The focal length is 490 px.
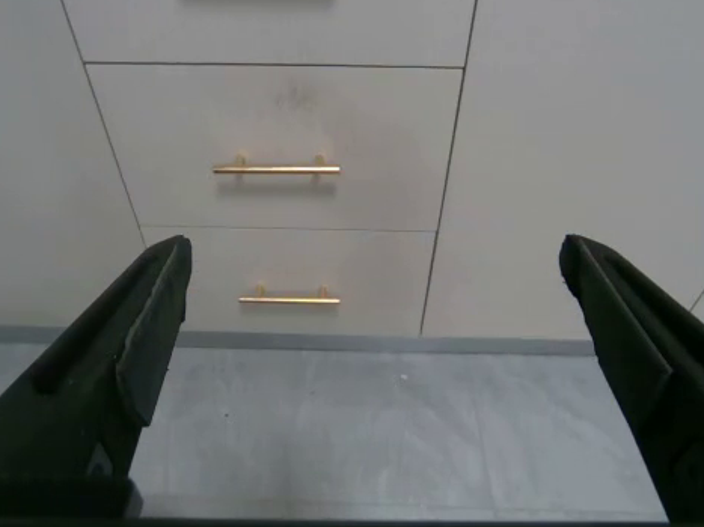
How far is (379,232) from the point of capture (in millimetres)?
687

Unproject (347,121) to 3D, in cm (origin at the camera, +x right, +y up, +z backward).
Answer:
(-0.6, 16.3, -56.1)

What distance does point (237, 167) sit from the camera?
1.957 ft

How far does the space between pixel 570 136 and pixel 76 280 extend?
2.432ft

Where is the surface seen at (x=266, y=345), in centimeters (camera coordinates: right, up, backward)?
(-15.7, -15.0, -89.7)

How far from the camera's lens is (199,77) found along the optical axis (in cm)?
52.3

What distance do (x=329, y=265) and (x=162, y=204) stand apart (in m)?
0.25

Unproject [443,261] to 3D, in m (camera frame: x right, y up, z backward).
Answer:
(0.134, 0.004, -0.729)

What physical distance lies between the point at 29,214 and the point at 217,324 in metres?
0.33

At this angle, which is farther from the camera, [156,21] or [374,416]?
[374,416]

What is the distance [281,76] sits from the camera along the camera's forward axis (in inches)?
20.55

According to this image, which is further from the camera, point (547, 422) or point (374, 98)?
point (547, 422)

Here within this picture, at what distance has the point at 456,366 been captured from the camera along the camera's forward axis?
0.88 meters

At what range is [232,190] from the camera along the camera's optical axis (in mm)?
633

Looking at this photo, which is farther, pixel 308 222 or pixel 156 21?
pixel 308 222

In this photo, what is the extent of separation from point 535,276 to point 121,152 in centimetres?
60.4

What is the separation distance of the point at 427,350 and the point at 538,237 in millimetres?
308

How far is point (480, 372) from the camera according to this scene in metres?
0.87

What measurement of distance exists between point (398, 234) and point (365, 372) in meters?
0.30

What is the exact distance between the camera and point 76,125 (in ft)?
1.85

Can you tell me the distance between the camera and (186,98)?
54.0 cm
